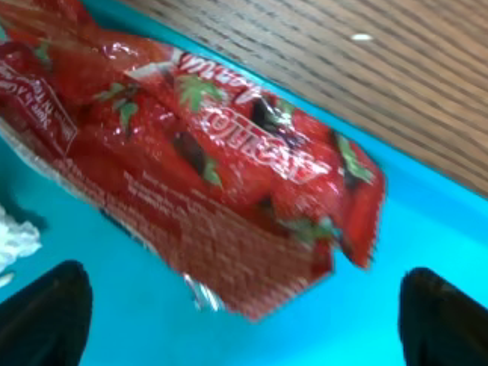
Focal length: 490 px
What is the lateral distance, with direction, from the gripper tips to the teal tray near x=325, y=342 in cm? Answer: right by 2.7 cm
Robot, how far forward along the approach axis is the teal tray from your fingertips in cm? Answer: about 4.5 cm
